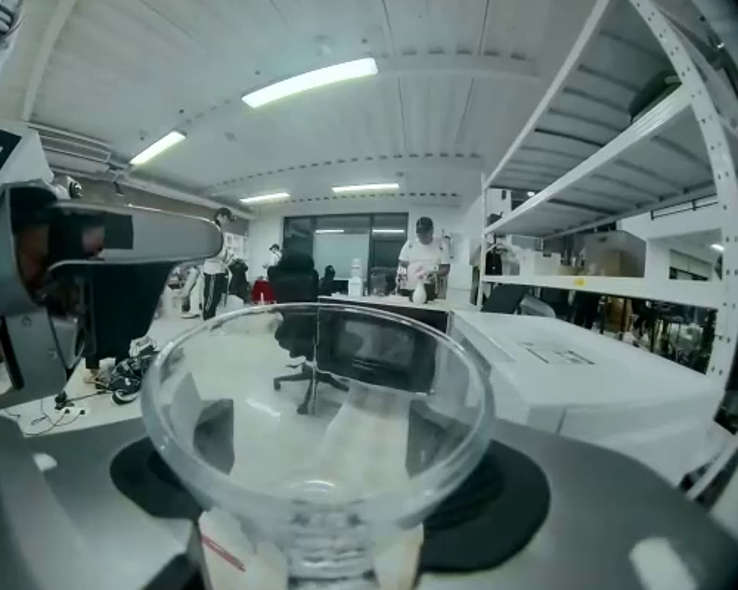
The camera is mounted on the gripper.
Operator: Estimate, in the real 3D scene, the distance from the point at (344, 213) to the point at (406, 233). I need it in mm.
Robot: 1527
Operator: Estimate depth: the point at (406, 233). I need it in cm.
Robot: 521.4
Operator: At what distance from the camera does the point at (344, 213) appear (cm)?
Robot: 509.5
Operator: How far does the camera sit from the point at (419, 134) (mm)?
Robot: 2644
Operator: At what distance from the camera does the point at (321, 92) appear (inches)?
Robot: 71.0
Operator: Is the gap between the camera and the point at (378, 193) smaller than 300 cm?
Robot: Nope.
